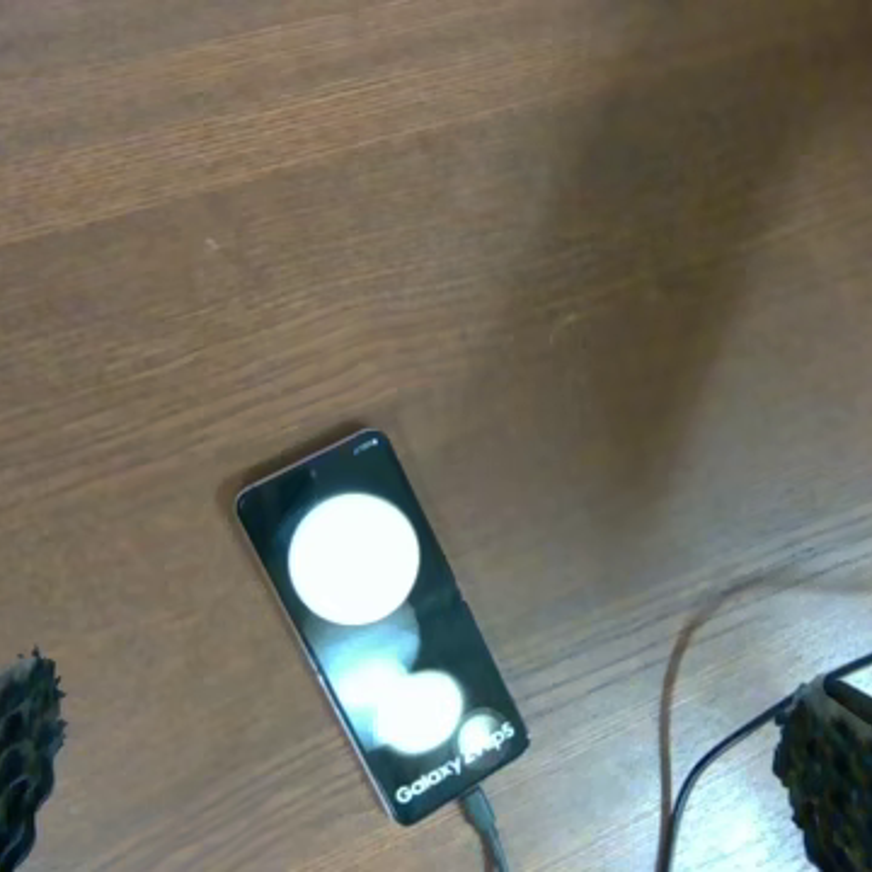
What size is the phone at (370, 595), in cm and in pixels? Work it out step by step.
Real size ~ 16.3 cm
Endpoints: (305, 461), (464, 790)
Size in pixels = sqrt((464 - 305)**2 + (790 - 461)**2) = 365 px
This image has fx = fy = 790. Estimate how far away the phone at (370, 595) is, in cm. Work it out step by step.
Depth = focal length * real size / size in pixels = 790 * 16.3 / 365 = 35.3 cm
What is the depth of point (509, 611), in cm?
36.2
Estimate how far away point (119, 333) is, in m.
0.319
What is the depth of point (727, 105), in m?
0.398
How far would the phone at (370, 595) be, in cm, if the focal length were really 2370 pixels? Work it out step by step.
Depth = focal length * real size / size in pixels = 2370 * 16.3 / 365 = 105.8 cm
